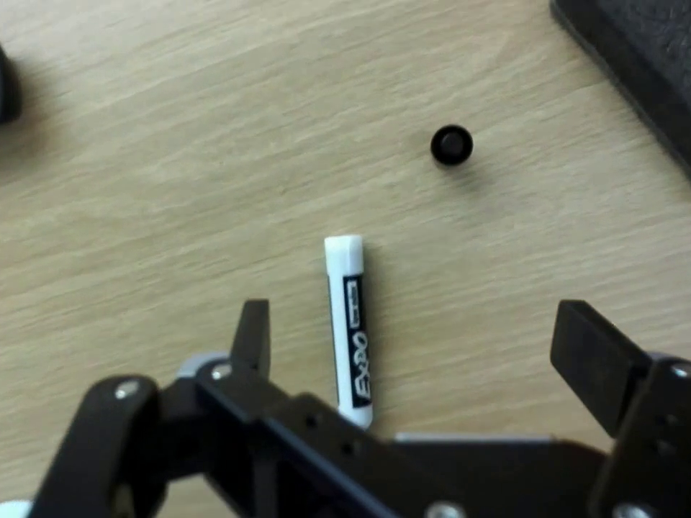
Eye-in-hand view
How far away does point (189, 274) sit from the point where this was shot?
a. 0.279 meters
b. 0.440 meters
a
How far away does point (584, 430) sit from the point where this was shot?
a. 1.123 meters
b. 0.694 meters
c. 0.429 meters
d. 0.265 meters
d
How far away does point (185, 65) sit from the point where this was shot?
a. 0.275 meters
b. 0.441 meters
a
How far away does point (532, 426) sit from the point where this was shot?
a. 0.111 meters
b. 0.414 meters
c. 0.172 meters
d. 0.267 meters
d
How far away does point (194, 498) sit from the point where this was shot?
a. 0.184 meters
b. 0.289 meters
b
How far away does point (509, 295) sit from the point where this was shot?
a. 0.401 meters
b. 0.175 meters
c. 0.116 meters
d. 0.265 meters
d
